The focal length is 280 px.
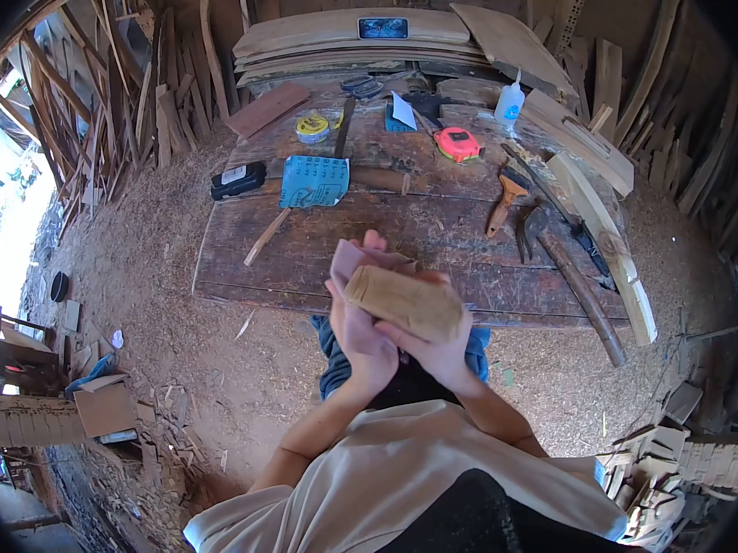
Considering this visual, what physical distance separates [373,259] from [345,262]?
0.096 ft

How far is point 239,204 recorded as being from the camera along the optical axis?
1.414ft

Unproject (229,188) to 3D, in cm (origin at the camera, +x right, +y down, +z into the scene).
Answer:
(-23.8, -15.2, 42.7)

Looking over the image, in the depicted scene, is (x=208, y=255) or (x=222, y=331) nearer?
(x=208, y=255)

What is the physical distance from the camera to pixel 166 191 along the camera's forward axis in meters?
1.486

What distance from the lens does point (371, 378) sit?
0.282m

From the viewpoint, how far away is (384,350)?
0.933ft

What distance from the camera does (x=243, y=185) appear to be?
1.400 feet

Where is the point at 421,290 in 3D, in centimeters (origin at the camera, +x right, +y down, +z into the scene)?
(4.4, 1.2, 23.4)

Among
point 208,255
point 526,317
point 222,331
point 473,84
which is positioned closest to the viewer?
point 526,317

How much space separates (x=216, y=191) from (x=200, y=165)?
4.883 feet

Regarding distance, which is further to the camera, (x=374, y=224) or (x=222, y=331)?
(x=222, y=331)

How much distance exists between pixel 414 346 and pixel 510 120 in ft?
1.651

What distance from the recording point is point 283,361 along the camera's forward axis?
1205mm

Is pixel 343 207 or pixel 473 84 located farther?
pixel 473 84

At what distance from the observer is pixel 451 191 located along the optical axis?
429 mm

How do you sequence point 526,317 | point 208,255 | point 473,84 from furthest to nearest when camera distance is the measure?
point 473,84, point 208,255, point 526,317

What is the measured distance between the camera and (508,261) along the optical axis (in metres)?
0.392

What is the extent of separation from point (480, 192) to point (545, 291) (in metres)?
0.192

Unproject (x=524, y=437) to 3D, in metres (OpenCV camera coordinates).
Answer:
(0.235, 0.241, 0.327)

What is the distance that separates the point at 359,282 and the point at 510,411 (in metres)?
0.294

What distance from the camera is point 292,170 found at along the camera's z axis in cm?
41.6

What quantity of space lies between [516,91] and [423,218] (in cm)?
34.2
